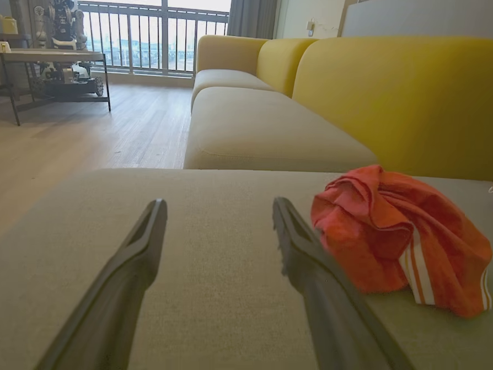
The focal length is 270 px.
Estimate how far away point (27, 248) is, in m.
0.32
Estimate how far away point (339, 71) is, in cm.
112.1
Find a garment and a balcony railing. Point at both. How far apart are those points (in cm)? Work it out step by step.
Garment: pixel (402, 239), depth ~ 25.9 cm
Balcony railing: pixel (130, 30), depth ~ 349.8 cm
Difference in the image plane ~ 221.4 cm
Depth difference = 349.8 - 25.9 = 323.9 cm
Straight-line distance = sqrt(difference in the image plane**2 + depth difference**2) = sqrt(221.4**2 + 323.9**2) = 392.3 cm
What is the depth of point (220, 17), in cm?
343.3
